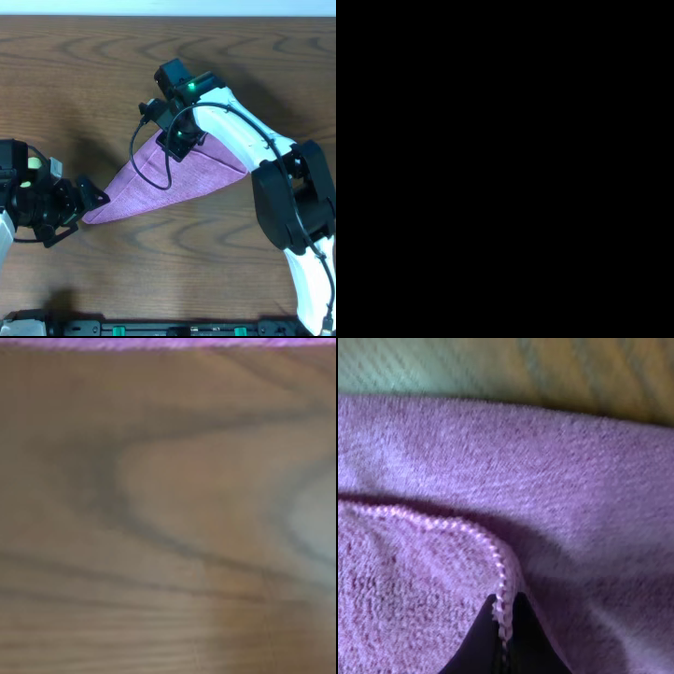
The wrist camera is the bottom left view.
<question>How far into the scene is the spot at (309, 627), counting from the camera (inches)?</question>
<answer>14.2 inches</answer>
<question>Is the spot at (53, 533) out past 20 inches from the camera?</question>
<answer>no</answer>
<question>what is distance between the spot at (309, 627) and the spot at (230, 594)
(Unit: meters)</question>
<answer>0.074 meters</answer>
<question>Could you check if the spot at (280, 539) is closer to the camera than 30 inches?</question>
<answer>yes</answer>
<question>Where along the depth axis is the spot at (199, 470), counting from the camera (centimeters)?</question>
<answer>25.2 centimeters</answer>
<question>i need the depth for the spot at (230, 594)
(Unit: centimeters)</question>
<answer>30.6 centimeters</answer>
